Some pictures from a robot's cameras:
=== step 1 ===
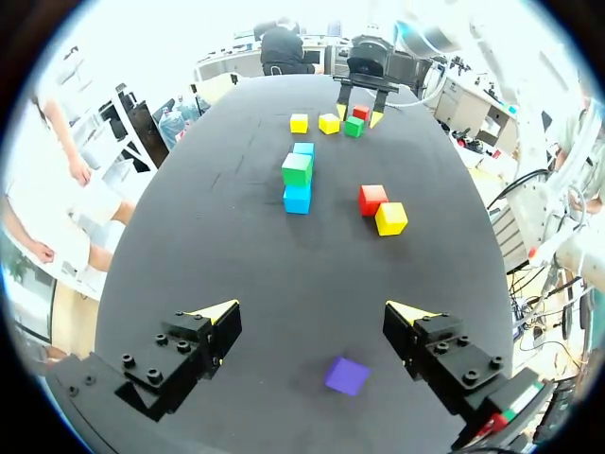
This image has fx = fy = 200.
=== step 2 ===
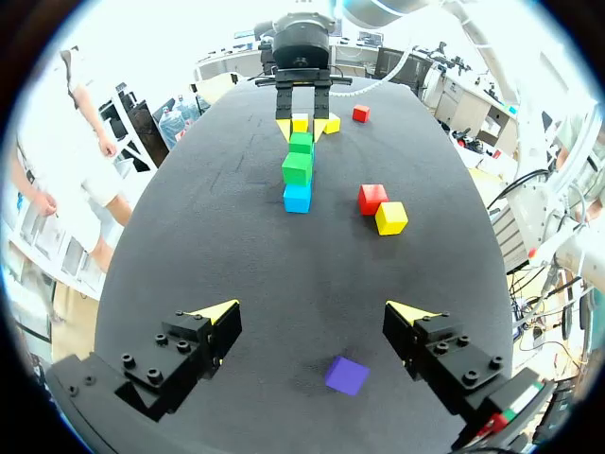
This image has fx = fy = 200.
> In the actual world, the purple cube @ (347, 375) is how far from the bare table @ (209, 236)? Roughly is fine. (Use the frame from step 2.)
23 centimetres
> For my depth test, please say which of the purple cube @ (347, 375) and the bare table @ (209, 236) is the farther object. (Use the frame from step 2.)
the bare table
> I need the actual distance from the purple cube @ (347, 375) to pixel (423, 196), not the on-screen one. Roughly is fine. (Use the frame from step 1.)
27 centimetres
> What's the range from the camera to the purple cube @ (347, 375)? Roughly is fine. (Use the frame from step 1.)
14 centimetres
